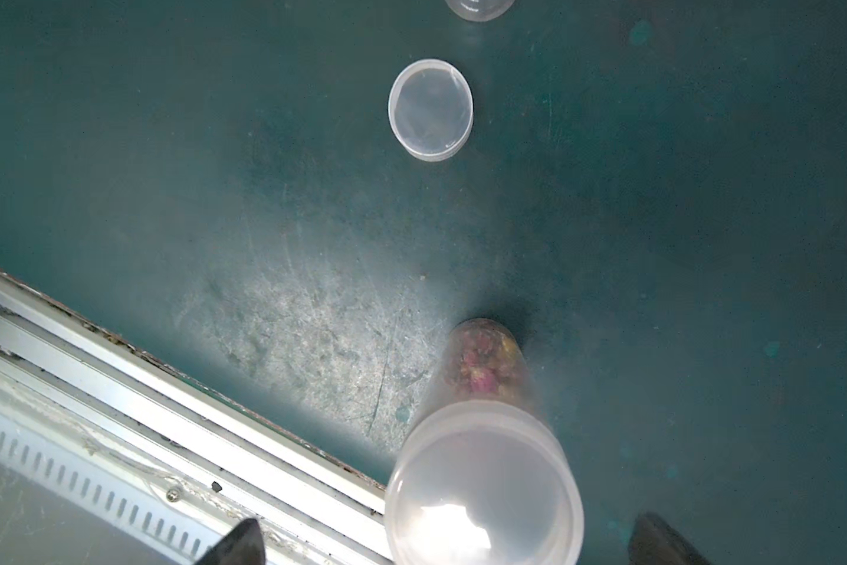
For my lab report, what is the width of the round lid seen at 432,99?
a: 97mm
b: 32mm
c: 18mm
d: 56mm
-> d
Estimate the distance between the camera and the round lid seen at 432,99.
a: 367mm
b: 261mm
-> b
